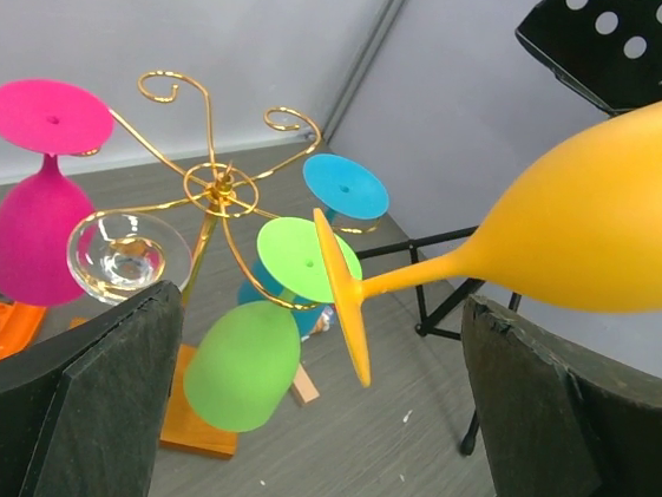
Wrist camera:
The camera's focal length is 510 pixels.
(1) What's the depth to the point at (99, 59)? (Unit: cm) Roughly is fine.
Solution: 67 cm
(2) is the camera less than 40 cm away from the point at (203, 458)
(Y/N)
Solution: N
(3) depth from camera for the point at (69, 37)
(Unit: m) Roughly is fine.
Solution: 0.62 m
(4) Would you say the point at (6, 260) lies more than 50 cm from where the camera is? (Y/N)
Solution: N
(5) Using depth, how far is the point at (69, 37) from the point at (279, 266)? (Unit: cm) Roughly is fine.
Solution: 50 cm
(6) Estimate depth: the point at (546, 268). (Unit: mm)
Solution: 189 mm
